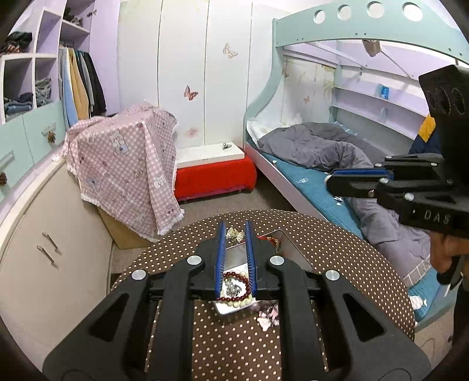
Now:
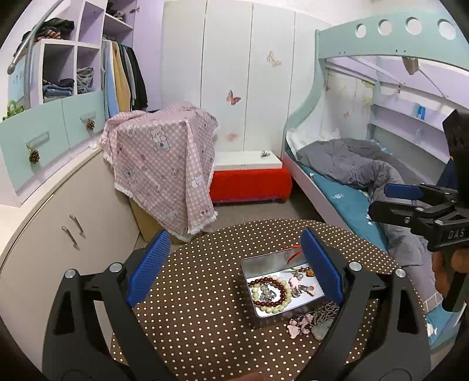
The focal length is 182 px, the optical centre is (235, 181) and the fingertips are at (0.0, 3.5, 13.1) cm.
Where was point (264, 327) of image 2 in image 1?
[234, 322]
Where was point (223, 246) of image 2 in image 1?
[190, 243]
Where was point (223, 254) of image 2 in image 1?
[190, 251]
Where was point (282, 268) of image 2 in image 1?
[244, 262]
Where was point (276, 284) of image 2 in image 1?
[240, 278]
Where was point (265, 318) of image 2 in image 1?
[232, 313]
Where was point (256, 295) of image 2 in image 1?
[221, 291]
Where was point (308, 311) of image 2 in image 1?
[276, 303]
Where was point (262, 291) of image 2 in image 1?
[227, 286]
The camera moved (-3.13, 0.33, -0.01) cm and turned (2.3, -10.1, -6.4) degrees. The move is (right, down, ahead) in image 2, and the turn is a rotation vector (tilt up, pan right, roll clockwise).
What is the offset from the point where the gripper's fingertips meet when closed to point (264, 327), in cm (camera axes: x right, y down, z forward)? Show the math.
Same point in image 1: (234, 322)
Lens distortion: too large to triangulate
Depth ≈ 19.6 cm
Right of the camera ≈ 4.2 cm
Down from the camera ≈ 21.1 cm
Offset = (right, down, depth) - fingertips = (4.2, 21.1, 19.6) - (0.0, 3.5, 13.1) = (4.2, 17.6, 6.5) cm
Between the fingers? no
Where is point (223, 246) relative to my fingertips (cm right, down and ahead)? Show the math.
Same point in image 1: (190, 243)
Lens distortion: too large to triangulate
Depth ≈ 33.9 cm
Right of the camera ≈ -2.3 cm
Down from the camera ≈ 12.7 cm
Offset = (right, down, depth) - fingertips = (-2.3, 12.7, 33.9) - (0.0, 3.5, 13.1) = (-2.3, 9.2, 20.8) cm
Between the fingers? no
